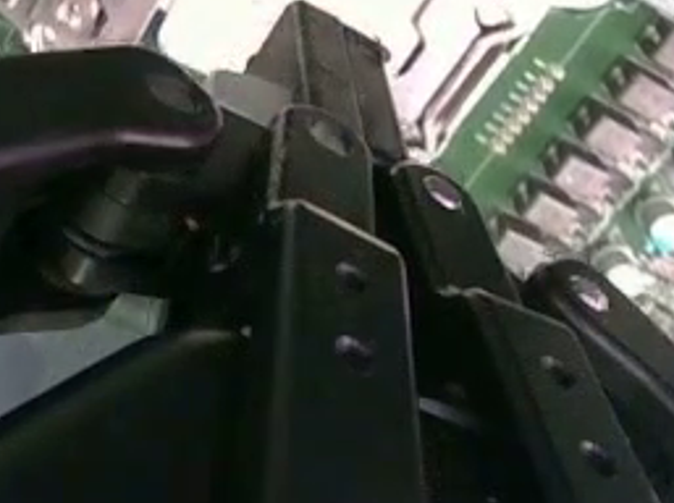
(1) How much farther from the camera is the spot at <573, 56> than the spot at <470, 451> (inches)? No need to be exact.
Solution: 4 inches
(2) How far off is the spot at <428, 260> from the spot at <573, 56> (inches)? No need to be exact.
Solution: 4 inches
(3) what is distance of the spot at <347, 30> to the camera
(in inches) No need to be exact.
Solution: 6 inches
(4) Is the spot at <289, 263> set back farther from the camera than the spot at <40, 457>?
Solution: yes
